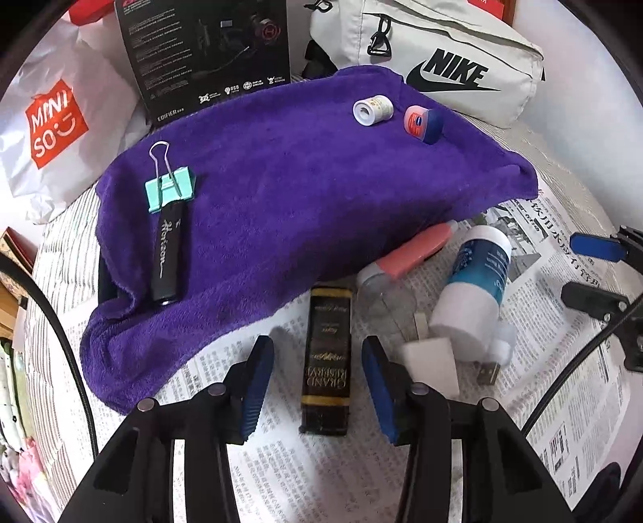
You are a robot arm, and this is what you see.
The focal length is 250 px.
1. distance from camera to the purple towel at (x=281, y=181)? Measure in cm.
Maybe 17.4 centimeters.
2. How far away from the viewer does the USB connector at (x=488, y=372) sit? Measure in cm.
Approximately 10.2 centimeters.
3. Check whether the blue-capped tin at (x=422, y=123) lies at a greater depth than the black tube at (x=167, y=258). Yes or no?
Yes
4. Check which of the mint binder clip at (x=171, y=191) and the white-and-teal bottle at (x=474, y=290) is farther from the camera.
The mint binder clip is the more distant one.
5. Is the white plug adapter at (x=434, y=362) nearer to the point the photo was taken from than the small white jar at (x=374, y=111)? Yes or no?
Yes
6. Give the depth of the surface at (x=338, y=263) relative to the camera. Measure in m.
Looks like 0.123 meters.
